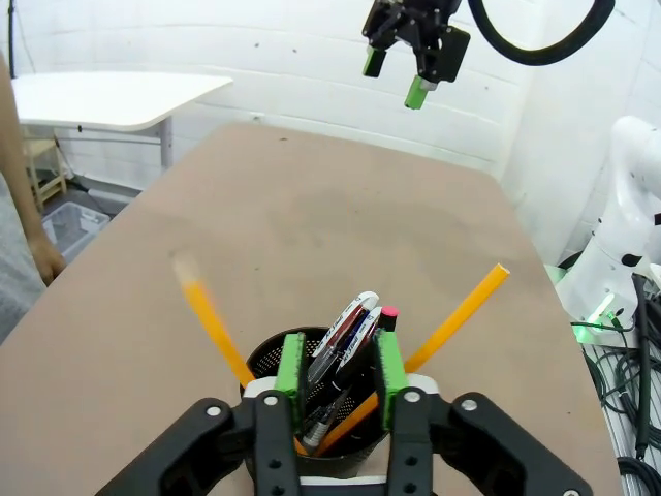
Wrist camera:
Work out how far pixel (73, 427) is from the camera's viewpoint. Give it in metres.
Roughly 0.21 m.
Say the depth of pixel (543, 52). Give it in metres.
I'd say 0.31 m.
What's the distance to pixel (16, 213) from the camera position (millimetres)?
About 375 mm.
